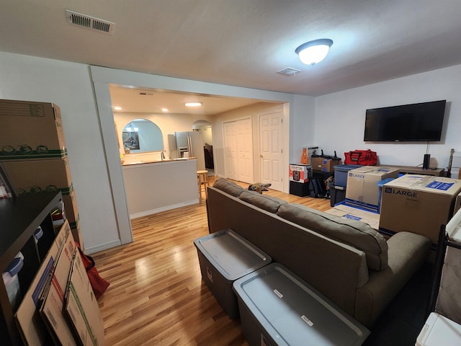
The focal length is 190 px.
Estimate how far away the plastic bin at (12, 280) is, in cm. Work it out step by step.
Edge pixels: (19, 252), (11, 307)
Real size ≈ 17.8 cm
Size in the image = √((19 - 11)² + (307 - 252)²) = 56 px
Depth = focal length × real size / size in the image = 190 × 17.8 / 56 = 60.4 cm
